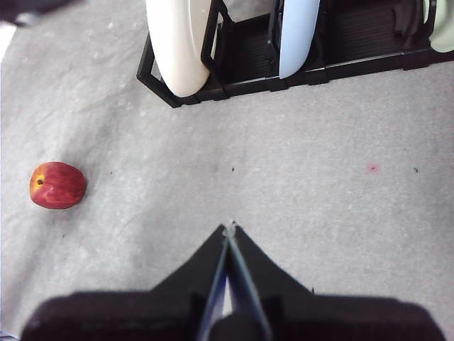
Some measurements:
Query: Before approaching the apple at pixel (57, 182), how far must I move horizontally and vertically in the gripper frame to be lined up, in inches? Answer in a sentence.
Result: To line the gripper up with the apple at pixel (57, 182) in its own frame, it should move 10.0 inches to the left and 4.5 inches down.
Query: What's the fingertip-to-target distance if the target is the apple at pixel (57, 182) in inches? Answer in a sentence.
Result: The straight-line distance between the gripper tips and the apple at pixel (57, 182) is 16.5 inches.
